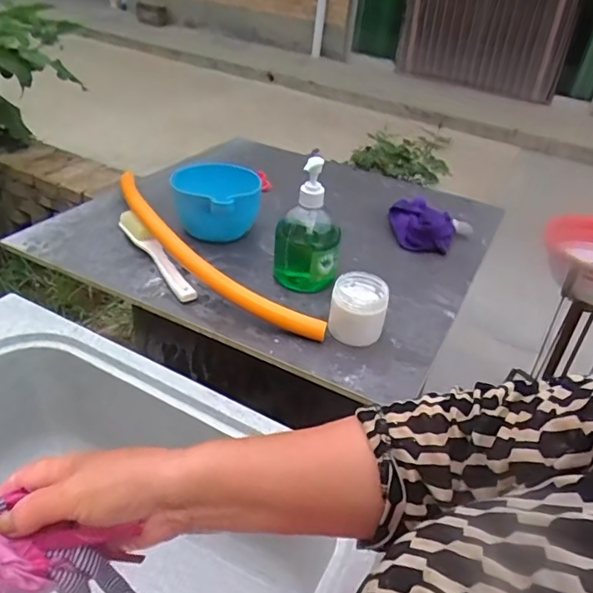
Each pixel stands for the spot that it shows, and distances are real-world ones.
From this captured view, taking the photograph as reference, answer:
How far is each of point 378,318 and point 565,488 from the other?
382mm

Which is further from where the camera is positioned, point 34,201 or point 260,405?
point 34,201

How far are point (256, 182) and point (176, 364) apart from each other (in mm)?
299

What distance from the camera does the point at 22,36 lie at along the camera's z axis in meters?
2.12

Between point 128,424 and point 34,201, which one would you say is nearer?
point 128,424

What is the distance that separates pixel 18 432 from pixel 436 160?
1380 mm

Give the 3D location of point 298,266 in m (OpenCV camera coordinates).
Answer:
(0.003, -0.041, 0.714)

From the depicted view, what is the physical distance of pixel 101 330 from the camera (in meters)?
1.31

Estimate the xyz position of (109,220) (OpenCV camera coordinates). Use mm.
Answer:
(-299, -122, 844)

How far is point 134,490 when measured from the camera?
304 mm

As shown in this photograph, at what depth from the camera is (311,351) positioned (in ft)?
2.00

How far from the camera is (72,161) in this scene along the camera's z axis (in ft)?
7.34

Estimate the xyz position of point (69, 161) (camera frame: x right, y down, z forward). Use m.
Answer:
(-0.971, -0.579, 2.256)

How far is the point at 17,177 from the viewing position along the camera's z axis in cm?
211.1

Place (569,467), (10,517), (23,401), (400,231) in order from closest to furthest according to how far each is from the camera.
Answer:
(569,467) < (10,517) < (23,401) < (400,231)

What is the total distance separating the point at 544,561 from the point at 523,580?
10 millimetres

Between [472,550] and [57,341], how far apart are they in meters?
0.56

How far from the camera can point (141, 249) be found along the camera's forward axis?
753mm

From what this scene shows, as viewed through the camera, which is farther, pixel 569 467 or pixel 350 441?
pixel 350 441

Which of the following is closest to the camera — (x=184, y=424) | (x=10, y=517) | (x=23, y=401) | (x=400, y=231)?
(x=10, y=517)

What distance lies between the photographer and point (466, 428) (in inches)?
12.96

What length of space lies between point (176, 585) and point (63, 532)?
14.01 inches

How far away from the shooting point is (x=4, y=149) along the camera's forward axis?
2201 mm
